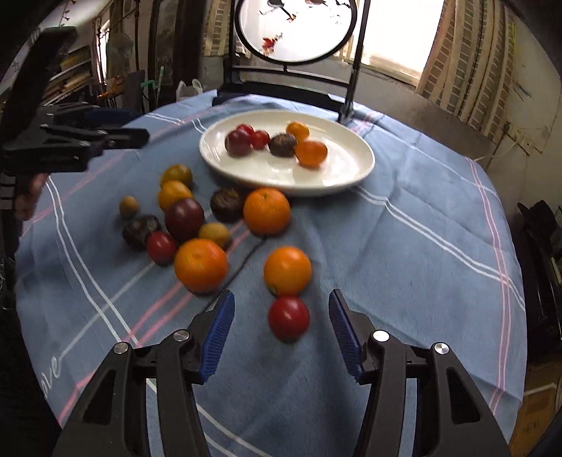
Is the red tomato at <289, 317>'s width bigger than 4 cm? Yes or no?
No.
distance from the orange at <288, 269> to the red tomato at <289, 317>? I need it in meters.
0.036 m.
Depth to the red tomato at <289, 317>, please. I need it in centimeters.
13.7 cm.
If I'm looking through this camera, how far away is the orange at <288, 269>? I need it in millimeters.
156 mm.
